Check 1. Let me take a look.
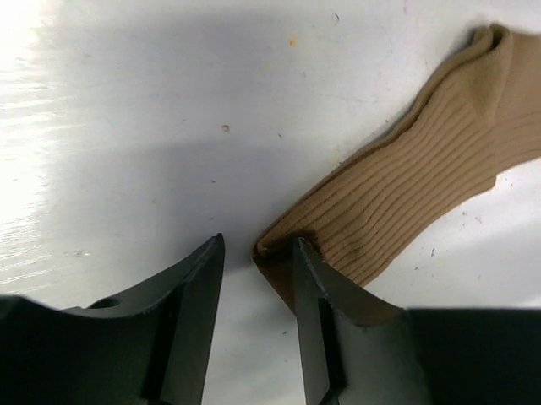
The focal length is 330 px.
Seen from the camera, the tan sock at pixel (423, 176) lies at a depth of 18.2 cm.
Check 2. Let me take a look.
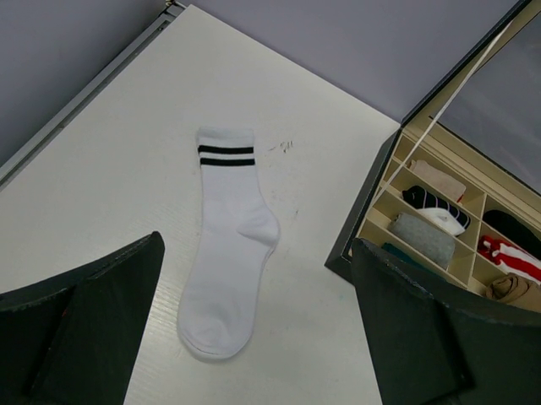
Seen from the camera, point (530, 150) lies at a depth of 49.4 cm.
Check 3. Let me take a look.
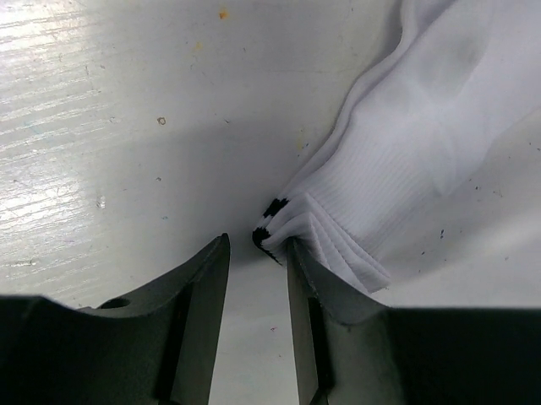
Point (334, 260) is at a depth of 16.5 cm.
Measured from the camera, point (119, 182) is 12.7 cm away.
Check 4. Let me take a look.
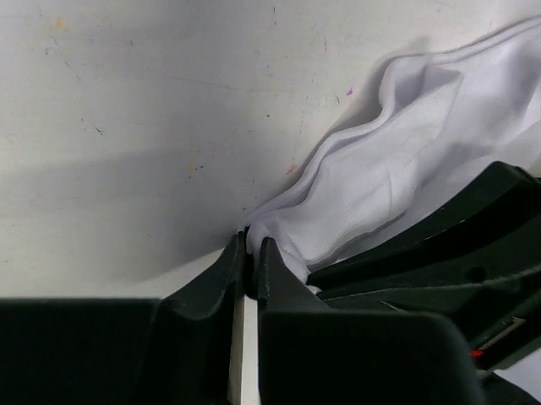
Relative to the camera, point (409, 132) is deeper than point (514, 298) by 2.4 cm.
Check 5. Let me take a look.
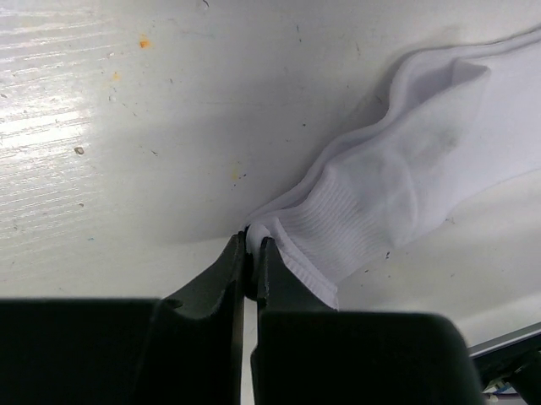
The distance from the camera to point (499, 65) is 13.9 cm.
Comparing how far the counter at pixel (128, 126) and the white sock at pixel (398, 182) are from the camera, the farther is the white sock.
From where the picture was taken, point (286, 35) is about 11.2 cm away.
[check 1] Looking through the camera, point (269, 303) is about 18.0 cm away.
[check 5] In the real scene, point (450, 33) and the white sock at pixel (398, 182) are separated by 6.7 cm, point to point.
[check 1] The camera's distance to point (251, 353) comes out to 19.0 cm.
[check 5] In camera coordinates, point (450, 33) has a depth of 12.8 cm.
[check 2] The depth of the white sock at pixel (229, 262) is 37.9 cm.
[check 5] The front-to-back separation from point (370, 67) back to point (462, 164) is 4.3 cm.
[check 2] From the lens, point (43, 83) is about 39.7 cm away.
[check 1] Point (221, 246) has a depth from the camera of 14.1 cm.
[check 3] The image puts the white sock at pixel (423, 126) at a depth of 15.6 cm.
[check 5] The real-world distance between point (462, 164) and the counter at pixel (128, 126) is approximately 16.0 cm.
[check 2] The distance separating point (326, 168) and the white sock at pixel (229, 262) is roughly 20.7 cm.
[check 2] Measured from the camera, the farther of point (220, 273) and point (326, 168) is point (326, 168).
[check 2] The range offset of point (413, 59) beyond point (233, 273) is 10.9 cm.
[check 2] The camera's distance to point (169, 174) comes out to 40.6 cm.
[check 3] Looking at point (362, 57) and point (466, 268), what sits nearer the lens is point (362, 57).
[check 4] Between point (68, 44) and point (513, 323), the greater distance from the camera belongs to point (513, 323).
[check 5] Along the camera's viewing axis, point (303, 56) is 11.8 cm out.
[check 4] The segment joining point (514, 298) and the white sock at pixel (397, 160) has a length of 8.4 cm.
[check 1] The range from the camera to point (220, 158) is 13.7 cm.
